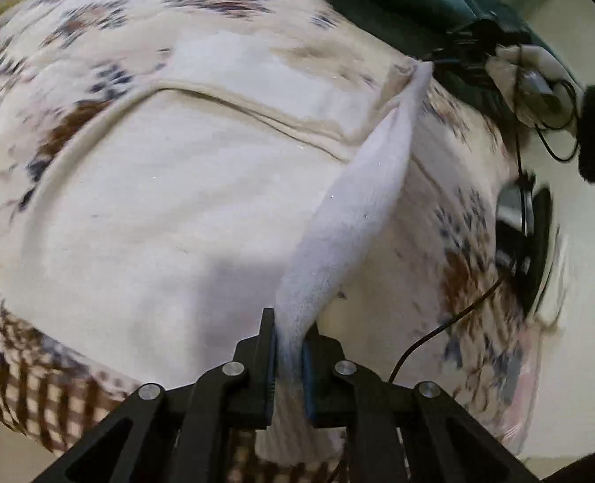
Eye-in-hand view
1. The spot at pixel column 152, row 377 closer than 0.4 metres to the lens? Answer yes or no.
yes
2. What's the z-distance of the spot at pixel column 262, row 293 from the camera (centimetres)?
24.7 centimetres
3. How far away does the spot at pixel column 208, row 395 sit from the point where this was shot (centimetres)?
6.0 centimetres
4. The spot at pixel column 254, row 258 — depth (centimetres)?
25.5 centimetres
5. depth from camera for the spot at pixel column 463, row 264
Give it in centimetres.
39.3 centimetres
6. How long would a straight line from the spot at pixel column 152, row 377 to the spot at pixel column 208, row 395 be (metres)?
0.182 metres
